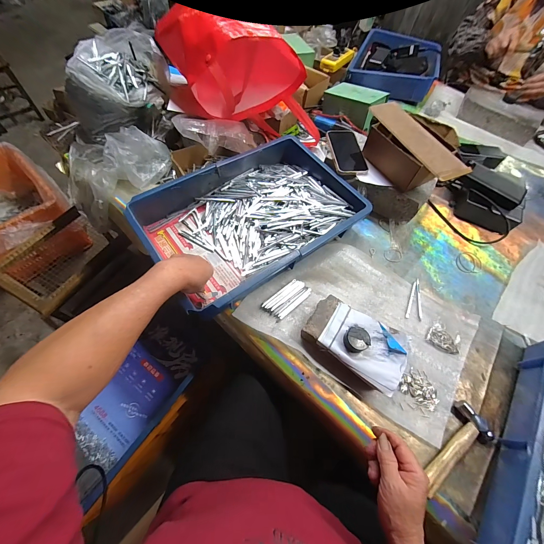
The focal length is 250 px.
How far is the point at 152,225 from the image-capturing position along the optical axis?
53.7 centimetres

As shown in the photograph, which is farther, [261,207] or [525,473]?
[261,207]

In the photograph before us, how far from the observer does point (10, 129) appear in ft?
4.401

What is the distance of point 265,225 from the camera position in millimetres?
534

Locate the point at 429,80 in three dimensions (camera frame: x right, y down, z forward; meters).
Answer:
(0.488, -0.594, 0.779)

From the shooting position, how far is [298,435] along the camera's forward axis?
45.2 cm

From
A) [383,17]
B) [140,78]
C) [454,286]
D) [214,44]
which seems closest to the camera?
[214,44]

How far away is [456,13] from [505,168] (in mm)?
996

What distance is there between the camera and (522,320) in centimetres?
49.9

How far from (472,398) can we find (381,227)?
0.375 metres

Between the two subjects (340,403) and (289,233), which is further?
(289,233)

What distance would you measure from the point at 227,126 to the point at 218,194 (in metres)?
0.173

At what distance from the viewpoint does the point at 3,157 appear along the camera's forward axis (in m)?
1.008

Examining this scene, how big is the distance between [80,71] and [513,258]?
103.0 centimetres

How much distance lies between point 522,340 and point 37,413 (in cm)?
72.6

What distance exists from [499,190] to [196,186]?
2.295 feet

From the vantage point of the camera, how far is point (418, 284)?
52.9 cm

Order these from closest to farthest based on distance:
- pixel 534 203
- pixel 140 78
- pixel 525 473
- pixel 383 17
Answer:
1. pixel 525 473
2. pixel 140 78
3. pixel 534 203
4. pixel 383 17

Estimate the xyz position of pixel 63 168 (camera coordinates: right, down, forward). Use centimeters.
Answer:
(-53.2, -26.3, 64.0)

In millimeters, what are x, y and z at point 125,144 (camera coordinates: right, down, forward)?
(-338, -293, 577)

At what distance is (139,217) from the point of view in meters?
0.513

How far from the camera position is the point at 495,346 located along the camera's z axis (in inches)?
18.79
